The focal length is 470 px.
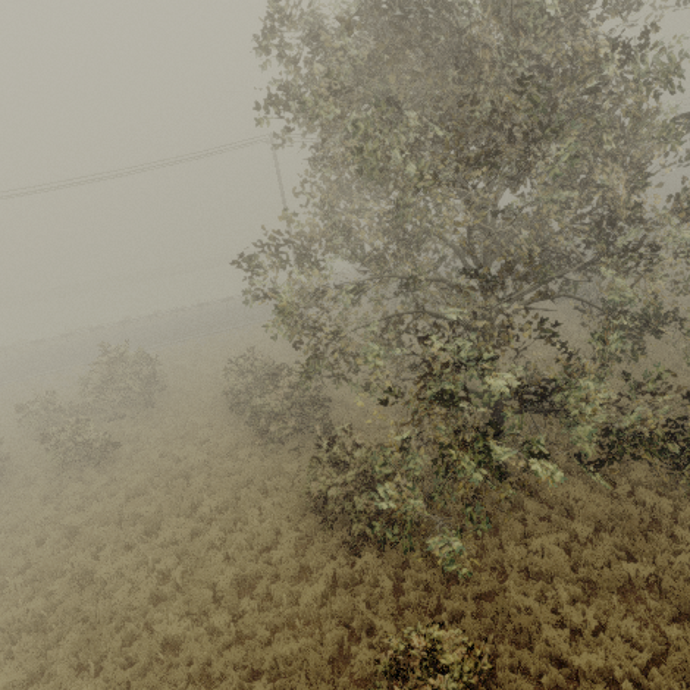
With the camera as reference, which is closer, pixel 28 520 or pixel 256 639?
pixel 256 639

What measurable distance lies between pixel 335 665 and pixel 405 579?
2276 mm

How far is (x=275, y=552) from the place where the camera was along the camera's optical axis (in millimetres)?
13103

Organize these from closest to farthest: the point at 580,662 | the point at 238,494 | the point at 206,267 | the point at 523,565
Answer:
the point at 580,662 < the point at 523,565 < the point at 238,494 < the point at 206,267

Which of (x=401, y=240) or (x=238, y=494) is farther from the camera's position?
(x=238, y=494)

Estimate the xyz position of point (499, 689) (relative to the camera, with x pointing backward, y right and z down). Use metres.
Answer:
(-8.74, 2.79, 6.03)

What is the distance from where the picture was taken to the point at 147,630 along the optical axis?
12.1 meters

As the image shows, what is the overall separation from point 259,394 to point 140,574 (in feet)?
24.7

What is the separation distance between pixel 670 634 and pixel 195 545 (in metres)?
11.3

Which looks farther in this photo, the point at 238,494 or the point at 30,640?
the point at 238,494

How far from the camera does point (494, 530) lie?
12.5 meters

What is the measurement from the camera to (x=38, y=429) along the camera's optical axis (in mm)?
22288

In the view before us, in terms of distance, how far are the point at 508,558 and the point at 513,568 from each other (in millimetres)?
392

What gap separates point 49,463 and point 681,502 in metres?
21.9

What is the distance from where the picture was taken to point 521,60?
7.43 meters

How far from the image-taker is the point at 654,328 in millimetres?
11761

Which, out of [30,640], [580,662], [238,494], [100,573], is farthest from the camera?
[238,494]

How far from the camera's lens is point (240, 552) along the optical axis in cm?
1368

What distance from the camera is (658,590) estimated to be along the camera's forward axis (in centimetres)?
975

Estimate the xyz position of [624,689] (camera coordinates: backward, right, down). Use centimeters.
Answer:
(-837, 490, 594)

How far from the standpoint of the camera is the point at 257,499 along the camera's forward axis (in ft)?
50.6

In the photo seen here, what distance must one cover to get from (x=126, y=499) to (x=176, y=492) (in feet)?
7.26
